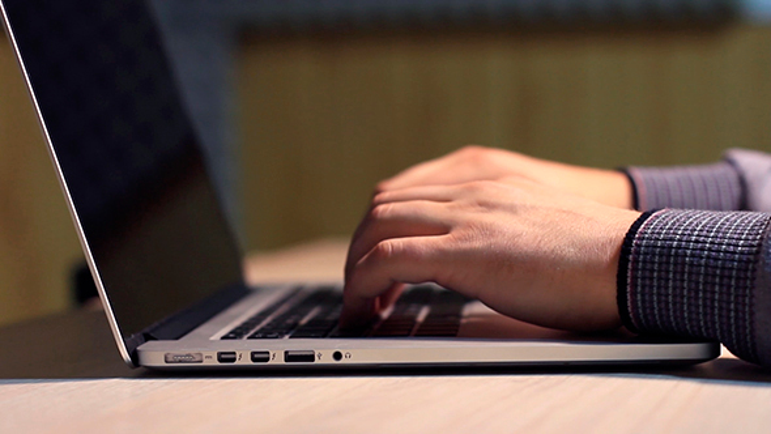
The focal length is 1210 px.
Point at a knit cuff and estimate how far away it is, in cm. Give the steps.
Pixel: (688, 187)
Opposite edges: (633, 186), (742, 188)
Size in pixels = √((742 - 633)² + (188 - 186)²) = 109 px
Physical size ≈ 5.7 cm
Depth = focal length · physical size / size in pixels = 1210 · 5.7 / 109 = 63.3 cm
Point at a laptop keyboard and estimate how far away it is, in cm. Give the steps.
Pixel: (328, 307)
Opposite edges: (224, 336), (461, 310)
Size in pixels = √((461 - 224)² + (336 - 310)²) = 238 px
Physical size ≈ 9.8 cm
Depth = focal length · physical size / size in pixels = 1210 · 9.8 / 238 = 49.8 cm
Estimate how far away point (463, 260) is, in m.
0.442
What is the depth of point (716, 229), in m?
0.422
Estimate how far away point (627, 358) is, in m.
0.405
